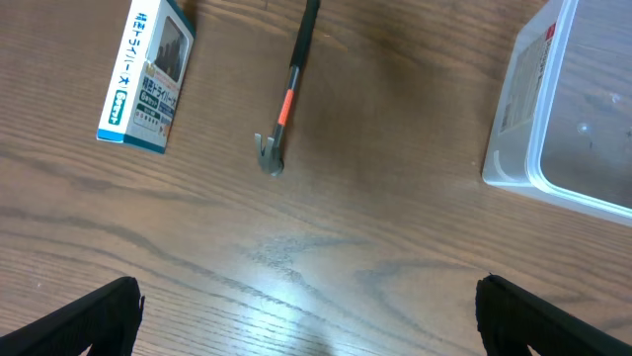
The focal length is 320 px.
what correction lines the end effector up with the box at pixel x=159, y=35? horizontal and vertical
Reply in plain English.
Lining the jaws up with the box at pixel x=159, y=35 requires a translation of 5.1 inches left and 2.5 inches up.
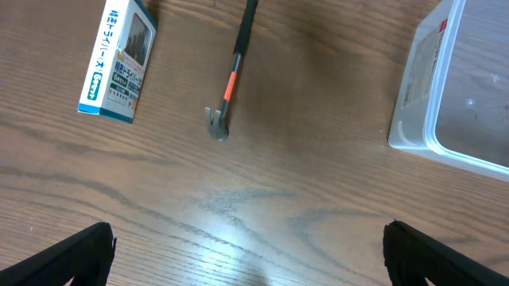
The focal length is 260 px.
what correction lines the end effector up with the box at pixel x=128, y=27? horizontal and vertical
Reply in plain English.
Lining the jaws up with the box at pixel x=128, y=27 requires a translation of 5.1 inches left and 2.5 inches up.
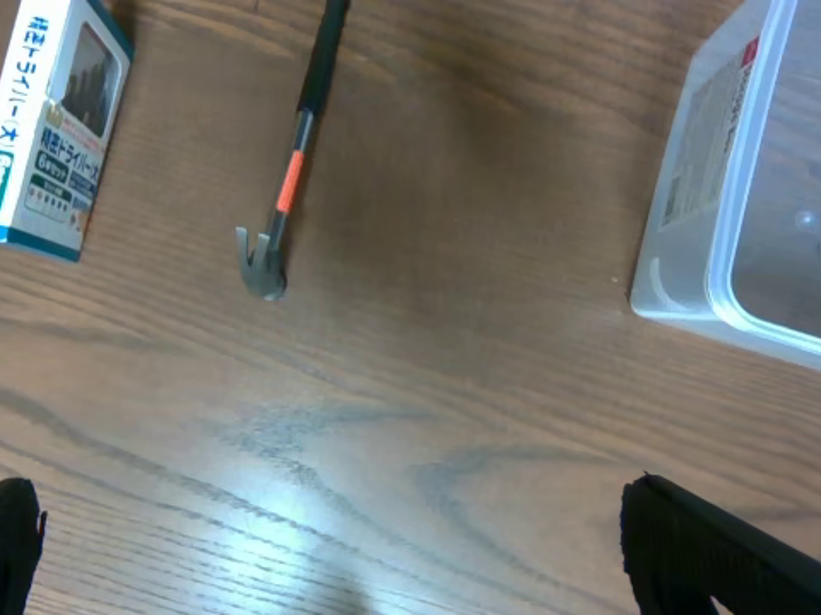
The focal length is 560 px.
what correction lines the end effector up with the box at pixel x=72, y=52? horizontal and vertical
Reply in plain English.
Lining the jaws up with the box at pixel x=72, y=52 requires a translation of 5.1 inches left and 2.6 inches up.
